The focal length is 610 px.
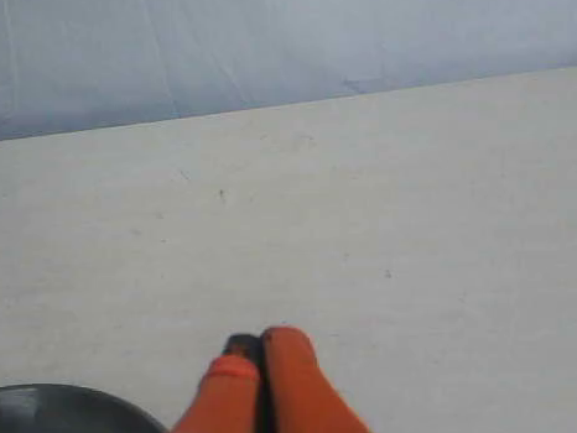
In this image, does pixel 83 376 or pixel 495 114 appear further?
pixel 495 114

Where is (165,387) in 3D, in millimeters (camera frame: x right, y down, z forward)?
(-71, 99, 352)

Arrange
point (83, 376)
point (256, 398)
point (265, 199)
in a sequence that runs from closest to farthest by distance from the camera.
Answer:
point (256, 398), point (83, 376), point (265, 199)

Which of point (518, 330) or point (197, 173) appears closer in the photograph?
point (518, 330)

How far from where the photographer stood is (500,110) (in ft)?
1.93

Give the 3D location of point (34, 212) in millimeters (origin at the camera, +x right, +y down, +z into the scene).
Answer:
(-217, -4, 512)

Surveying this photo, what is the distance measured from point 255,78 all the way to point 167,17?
0.11 meters

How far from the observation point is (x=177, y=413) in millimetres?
337

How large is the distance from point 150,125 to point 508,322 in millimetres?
403

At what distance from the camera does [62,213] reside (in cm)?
50.7

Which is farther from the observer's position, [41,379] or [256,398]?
[41,379]

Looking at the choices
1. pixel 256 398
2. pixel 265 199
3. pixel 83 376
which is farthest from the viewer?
pixel 265 199

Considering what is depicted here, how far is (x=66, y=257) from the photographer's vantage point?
45.7cm

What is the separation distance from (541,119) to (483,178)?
11.5 centimetres

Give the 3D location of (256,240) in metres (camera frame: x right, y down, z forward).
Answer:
(-0.024, 0.018, 0.457)

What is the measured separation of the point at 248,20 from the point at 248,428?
55.3cm

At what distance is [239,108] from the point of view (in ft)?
2.13

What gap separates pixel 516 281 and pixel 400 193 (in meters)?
0.12

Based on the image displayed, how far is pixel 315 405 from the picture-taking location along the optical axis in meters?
0.09

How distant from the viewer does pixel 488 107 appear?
594 millimetres

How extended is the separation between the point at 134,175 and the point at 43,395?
25.1 centimetres

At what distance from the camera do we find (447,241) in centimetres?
43.8

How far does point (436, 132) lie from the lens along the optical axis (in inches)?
22.15
